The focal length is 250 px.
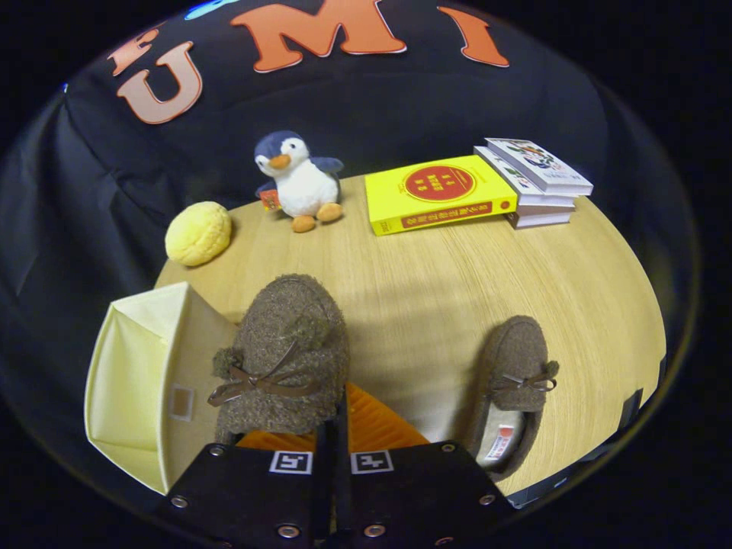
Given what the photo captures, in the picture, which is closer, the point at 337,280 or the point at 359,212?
the point at 337,280

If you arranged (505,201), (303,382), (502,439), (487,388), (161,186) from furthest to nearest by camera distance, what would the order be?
(161,186) → (505,201) → (487,388) → (502,439) → (303,382)

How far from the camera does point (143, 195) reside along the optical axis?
1.948 feet

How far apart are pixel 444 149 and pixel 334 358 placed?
67.7cm

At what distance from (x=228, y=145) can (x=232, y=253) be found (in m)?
0.395

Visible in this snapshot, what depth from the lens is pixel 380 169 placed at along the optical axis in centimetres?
64.5

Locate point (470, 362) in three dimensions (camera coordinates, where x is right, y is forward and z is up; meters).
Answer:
(0.137, 0.283, -0.126)

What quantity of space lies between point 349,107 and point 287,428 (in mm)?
678

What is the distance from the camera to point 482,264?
37.1 centimetres

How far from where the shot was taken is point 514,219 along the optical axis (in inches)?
15.64

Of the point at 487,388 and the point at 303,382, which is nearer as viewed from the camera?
the point at 303,382

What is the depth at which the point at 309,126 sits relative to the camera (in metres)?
0.525

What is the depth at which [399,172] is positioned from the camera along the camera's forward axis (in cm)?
49.5

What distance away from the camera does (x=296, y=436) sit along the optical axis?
0.079 m

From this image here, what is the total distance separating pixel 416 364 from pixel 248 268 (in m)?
0.362

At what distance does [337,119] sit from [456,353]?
0.630 m

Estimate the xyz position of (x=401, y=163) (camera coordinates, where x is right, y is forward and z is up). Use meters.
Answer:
(0.106, 0.628, 0.351)

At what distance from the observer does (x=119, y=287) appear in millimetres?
574

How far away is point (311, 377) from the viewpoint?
0.107 metres

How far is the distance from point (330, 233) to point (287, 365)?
0.389m

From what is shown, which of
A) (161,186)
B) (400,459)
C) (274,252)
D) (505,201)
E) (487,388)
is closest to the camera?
(400,459)

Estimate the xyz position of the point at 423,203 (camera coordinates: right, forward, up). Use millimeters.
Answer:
(102, 411, 141)

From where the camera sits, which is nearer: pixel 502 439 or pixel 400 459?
pixel 400 459
